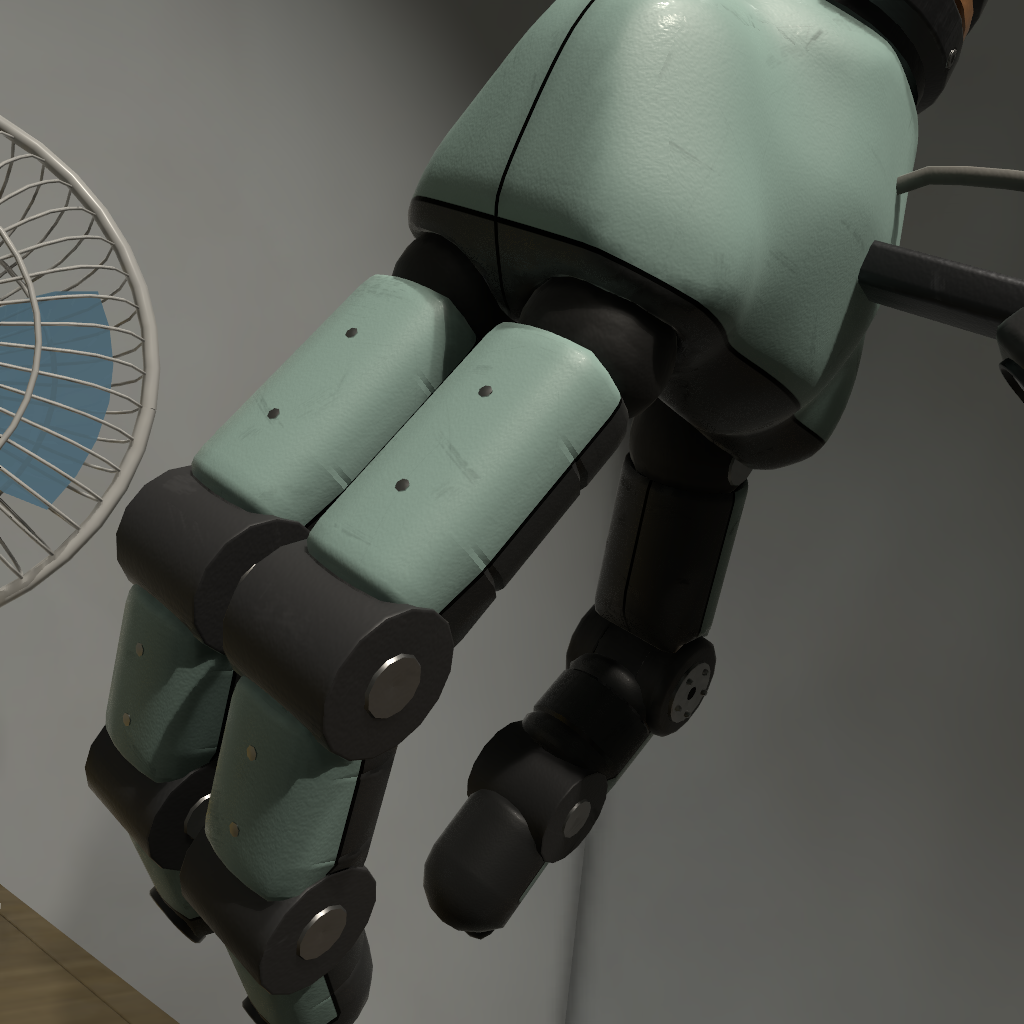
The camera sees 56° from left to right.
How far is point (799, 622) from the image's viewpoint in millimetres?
1019

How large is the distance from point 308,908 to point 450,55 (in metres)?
1.03

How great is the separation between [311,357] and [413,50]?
0.94 metres

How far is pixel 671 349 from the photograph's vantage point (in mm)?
148

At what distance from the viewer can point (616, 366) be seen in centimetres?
14.1

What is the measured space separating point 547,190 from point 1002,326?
7.5 cm

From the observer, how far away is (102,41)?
29.90 inches

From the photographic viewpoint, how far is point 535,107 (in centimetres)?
14.4

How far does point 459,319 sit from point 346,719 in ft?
0.22

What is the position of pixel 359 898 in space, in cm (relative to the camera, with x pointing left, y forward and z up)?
(2.3, 14.5, -5.8)

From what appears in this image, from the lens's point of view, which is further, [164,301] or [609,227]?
[164,301]

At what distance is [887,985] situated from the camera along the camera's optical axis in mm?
889

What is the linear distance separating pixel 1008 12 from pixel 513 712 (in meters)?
0.90

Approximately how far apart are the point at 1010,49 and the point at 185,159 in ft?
2.67

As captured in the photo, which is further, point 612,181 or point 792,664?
point 792,664

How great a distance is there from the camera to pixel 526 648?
109.1cm

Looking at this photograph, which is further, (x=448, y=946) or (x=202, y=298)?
(x=448, y=946)

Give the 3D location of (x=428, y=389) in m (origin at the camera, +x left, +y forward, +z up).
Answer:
(0.013, 0.155, 0.020)

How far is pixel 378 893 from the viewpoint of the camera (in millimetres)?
940

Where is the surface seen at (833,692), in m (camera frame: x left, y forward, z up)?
(-0.326, 0.979, -0.183)

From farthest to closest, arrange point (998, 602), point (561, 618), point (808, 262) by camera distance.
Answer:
point (561, 618)
point (998, 602)
point (808, 262)

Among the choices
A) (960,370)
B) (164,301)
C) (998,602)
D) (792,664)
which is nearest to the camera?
(164,301)

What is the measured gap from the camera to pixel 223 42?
833 mm
